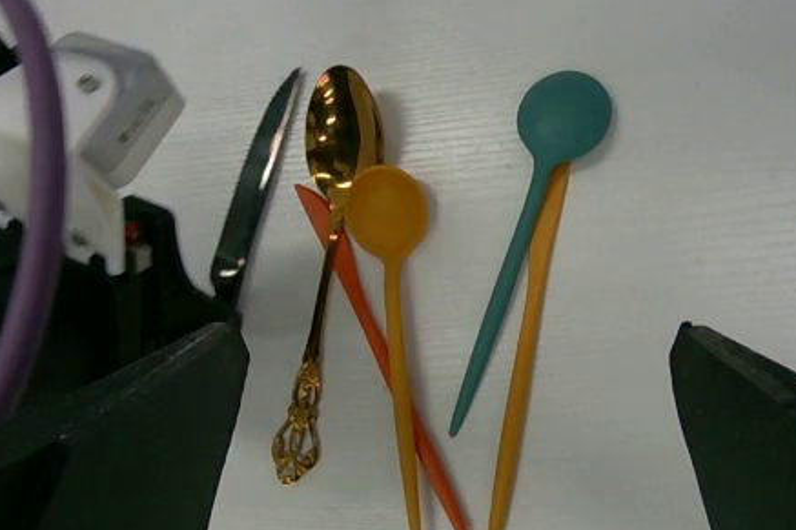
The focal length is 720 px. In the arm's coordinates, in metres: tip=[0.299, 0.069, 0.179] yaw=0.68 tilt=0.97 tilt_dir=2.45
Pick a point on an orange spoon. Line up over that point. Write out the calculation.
Orange spoon: at (316, 204)
Going straight down, the gripper lands at: (570, 317)
Offset right in the image ≈ -0.125 m
Offset up in the image ≈ 0.056 m
Image right, in the arm's axes = (cos(yaw), sin(yaw)) = (cos(0.68), sin(0.68)) = (0.778, 0.629)
Image up, in the arm's axes = (-sin(yaw), cos(yaw)) = (-0.629, 0.778)
Move = offset right * image right + offset up * image up = -0.125 * (0.778, 0.629) + 0.056 * (-0.629, 0.778) = (-0.132, -0.035) m
New position = tip + move = (0.299, 0.069) + (-0.132, -0.035) = (0.167, 0.034) m
Length of the move = sqrt((-0.132)^2 + (-0.035)^2) = 0.137 m
Already lined up (within 0.02 m)? 0.137 >= 0.02, so no
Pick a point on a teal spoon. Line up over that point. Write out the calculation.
Teal spoon: at (565, 110)
Going straight down, the gripper lands at: (570, 317)
Offset right in the image ≈ 0.001 m
Offset up in the image ≈ 0.092 m
Image right, in the arm's axes = (cos(yaw), sin(yaw)) = (cos(0.68), sin(0.68)) = (0.778, 0.629)
Image up, in the arm's axes = (-sin(yaw), cos(yaw)) = (-0.629, 0.778)
Move = offset right * image right + offset up * image up = 0.001 * (0.778, 0.629) + 0.092 * (-0.629, 0.778) = (-0.057, 0.072) m
New position = tip + move = (0.299, 0.069) + (-0.057, 0.072) = (0.242, 0.141) m
Length of the move = sqrt((-0.057)^2 + 0.072^2) = 0.092 m
Already lined up (within 0.02 m)? 0.092 >= 0.02, so no
